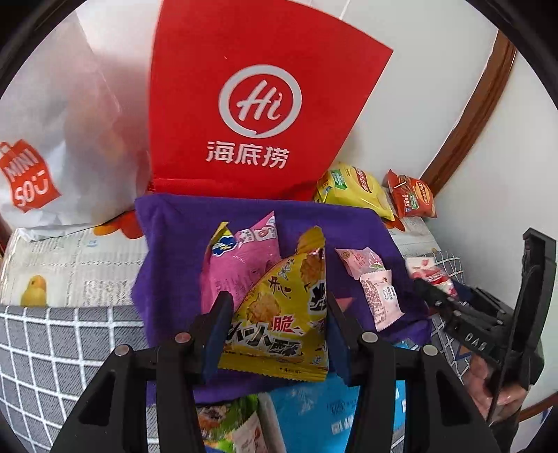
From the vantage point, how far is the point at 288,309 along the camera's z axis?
99 mm

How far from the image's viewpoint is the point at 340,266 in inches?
11.01

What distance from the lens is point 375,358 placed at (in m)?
0.061

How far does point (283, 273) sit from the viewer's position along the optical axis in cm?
9.9

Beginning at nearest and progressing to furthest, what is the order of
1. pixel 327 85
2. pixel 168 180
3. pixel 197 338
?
pixel 197 338
pixel 327 85
pixel 168 180

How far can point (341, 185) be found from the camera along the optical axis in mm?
336

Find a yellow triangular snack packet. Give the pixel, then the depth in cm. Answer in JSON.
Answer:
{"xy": [279, 314], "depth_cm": 10.0}

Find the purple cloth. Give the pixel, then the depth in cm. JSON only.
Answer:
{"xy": [167, 244], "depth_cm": 20.0}

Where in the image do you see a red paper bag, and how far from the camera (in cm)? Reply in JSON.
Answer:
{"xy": [251, 105], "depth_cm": 18.1}

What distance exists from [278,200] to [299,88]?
144 millimetres

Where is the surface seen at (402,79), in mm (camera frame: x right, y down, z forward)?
(251, -322, 273)

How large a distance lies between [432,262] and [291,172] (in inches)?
8.23

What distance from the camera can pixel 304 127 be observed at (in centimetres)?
21.5

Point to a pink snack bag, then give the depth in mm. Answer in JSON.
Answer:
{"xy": [241, 265], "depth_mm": 174}

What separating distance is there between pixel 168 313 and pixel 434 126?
2.168ft

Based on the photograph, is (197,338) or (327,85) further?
(327,85)

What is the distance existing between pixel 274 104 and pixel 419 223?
477 mm

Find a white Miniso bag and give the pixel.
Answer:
[45, 139]

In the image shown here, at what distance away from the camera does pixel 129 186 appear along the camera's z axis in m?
0.215

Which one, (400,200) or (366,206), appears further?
(400,200)

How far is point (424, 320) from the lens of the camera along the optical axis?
22.5cm

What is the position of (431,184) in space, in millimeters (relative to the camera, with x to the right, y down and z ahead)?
(485, -181, 520)
